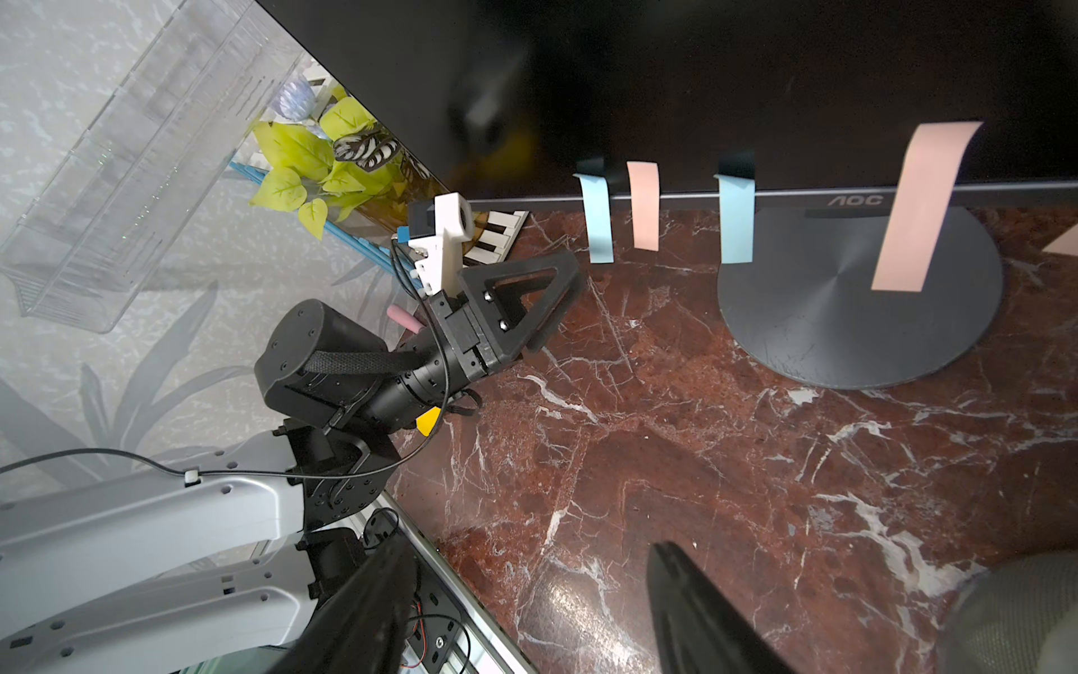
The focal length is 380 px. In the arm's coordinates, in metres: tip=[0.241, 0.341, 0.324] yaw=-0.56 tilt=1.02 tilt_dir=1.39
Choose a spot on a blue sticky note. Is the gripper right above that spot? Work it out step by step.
Blue sticky note: at (593, 183)
Going straight down, the gripper lands at: (710, 541)
Error right in the picture ~ -0.010 m
Error up in the picture ~ 0.220 m
Picture right, in the arm's axes = (cos(yaw), sin(yaw)) = (cos(-0.56), sin(-0.56)) = (0.847, -0.531)
Picture up, in the arm's axes = (-sin(yaw), cos(yaw)) = (0.531, 0.847)
Move = error right * picture right + error up * picture up = -0.010 * (0.847, -0.531) + 0.220 * (0.531, 0.847) = (0.108, 0.192) m
Goal = tip + move = (0.241, 0.341) + (0.108, 0.192) = (0.349, 0.533) m
Length of the move = sqrt(0.108**2 + 0.192**2) = 0.220 m
Lined up (within 0.02 m)? 0.220 >= 0.02, so no
